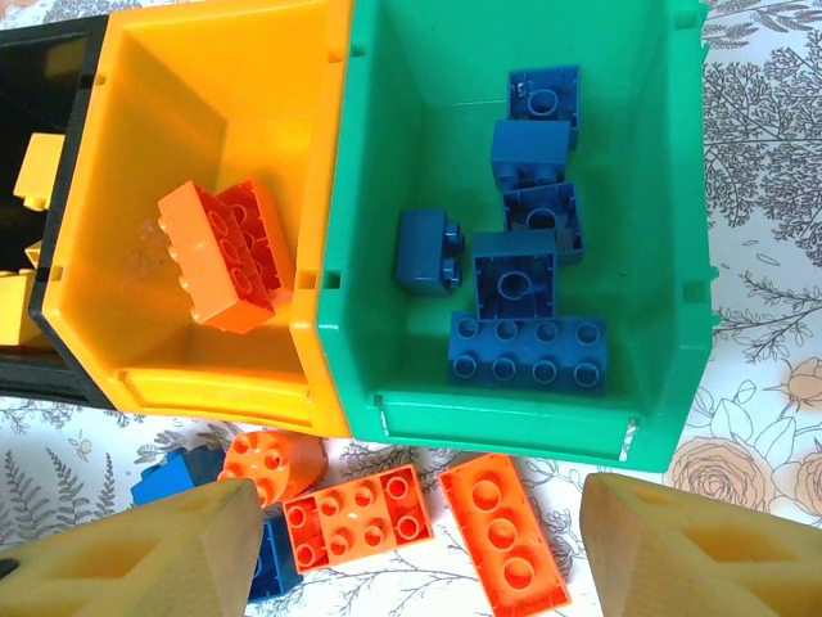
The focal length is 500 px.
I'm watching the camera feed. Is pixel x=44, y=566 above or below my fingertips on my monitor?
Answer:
below
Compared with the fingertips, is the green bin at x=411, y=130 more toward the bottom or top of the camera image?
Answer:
top
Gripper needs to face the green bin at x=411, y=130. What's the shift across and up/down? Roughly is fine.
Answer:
1 mm left, 48 mm up
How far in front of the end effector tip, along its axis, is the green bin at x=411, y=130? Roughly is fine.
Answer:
177 mm
